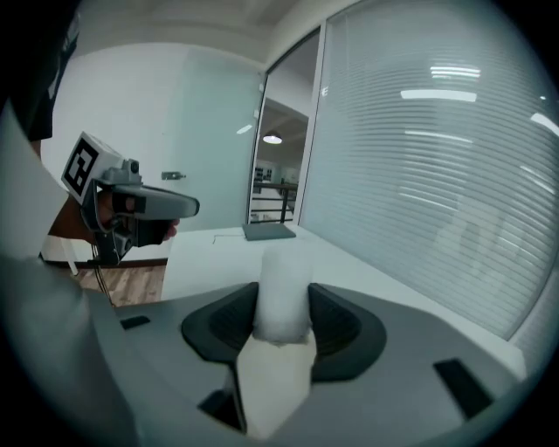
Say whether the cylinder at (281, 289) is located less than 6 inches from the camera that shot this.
Yep
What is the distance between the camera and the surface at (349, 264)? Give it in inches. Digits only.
16.4
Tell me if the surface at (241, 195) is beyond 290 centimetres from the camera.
Nope
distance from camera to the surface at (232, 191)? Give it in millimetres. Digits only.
1334
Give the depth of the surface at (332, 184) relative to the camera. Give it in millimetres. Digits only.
571
